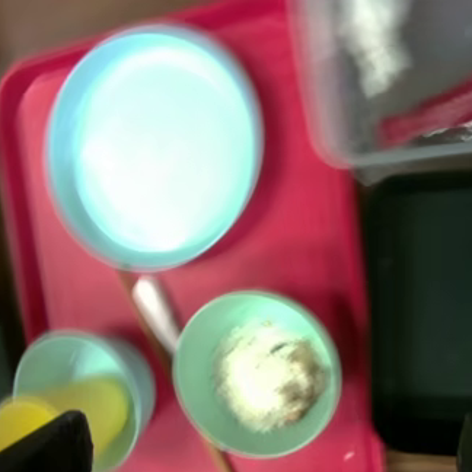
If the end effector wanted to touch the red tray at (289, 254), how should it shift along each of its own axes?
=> right by 0.010 m / down by 0.075 m / forward by 0.260 m
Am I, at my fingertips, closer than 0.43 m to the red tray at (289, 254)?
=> yes
